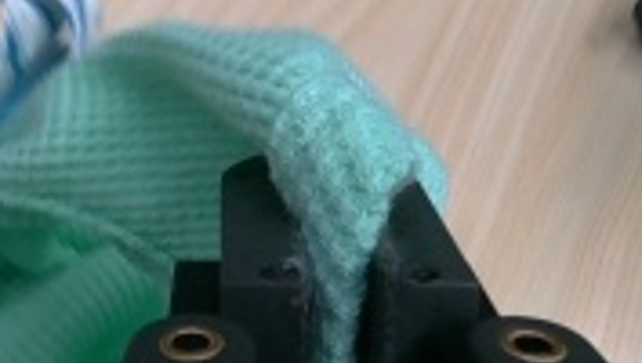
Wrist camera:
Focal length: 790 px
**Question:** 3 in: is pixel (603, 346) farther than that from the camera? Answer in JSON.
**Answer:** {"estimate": true}

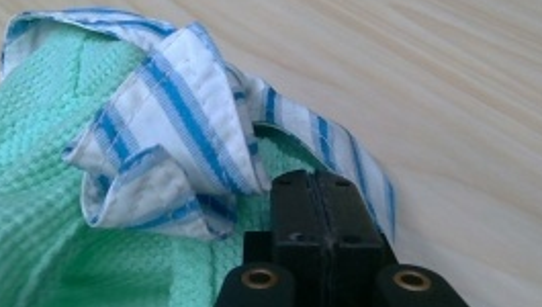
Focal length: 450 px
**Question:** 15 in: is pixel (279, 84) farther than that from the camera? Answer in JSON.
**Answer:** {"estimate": false}

